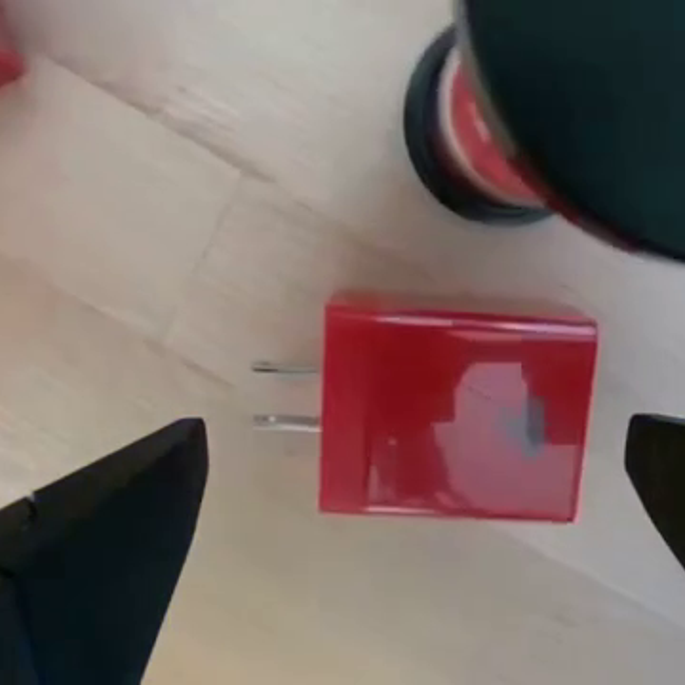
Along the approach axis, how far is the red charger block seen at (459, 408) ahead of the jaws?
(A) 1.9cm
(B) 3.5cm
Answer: A
